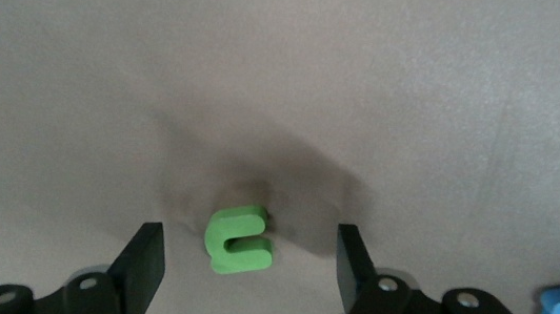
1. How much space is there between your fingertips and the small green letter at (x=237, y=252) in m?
0.013 metres
